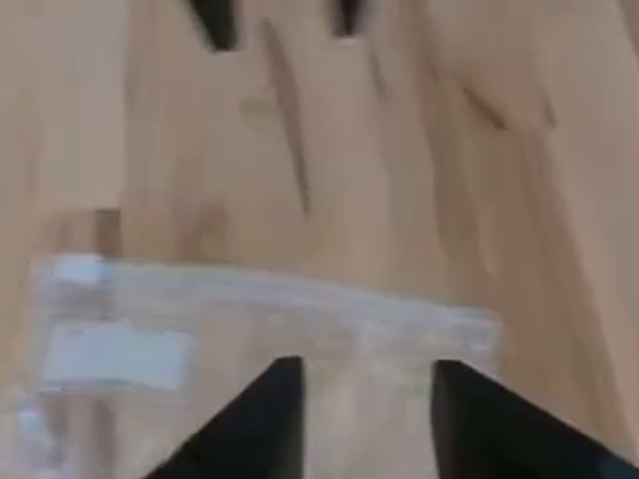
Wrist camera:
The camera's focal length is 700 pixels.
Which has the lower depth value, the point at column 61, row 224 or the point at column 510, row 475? the point at column 510, row 475
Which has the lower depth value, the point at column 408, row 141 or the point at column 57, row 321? the point at column 57, row 321
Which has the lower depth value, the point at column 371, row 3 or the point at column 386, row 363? the point at column 386, row 363
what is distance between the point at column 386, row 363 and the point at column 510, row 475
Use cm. 16.9 cm
